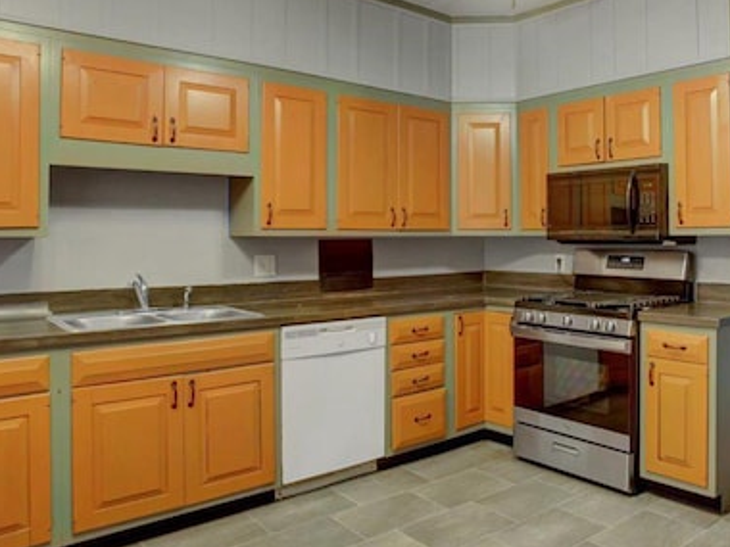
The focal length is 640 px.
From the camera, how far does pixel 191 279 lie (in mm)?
3644

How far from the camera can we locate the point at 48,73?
116 inches

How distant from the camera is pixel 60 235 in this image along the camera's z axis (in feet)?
10.8

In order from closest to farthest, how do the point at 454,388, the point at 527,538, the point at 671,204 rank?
the point at 527,538 < the point at 671,204 < the point at 454,388

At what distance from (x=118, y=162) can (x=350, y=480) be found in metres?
2.02

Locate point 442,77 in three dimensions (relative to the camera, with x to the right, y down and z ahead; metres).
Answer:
(0.54, -1.34, 4.27)

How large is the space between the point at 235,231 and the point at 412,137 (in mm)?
1274

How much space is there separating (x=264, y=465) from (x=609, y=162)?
2.56m

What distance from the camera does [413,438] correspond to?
3782 mm

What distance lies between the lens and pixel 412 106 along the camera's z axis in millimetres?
4097

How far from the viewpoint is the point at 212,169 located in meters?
3.36

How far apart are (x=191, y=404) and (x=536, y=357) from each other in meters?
1.90

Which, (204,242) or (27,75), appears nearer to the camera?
(27,75)

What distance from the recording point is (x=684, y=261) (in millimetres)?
3515

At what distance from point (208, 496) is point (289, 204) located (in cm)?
153

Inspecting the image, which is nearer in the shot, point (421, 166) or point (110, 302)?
point (110, 302)

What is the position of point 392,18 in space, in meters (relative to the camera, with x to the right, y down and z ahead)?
(0.19, -1.64, 4.02)

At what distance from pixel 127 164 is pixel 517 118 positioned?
8.14 ft

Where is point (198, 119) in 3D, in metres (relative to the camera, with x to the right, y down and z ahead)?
(-0.82, -0.78, 3.32)

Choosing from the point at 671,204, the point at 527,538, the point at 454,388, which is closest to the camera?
the point at 527,538

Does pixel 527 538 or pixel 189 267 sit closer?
pixel 527 538

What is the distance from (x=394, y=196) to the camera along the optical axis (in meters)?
4.03

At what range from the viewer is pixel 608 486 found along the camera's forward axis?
10.7ft
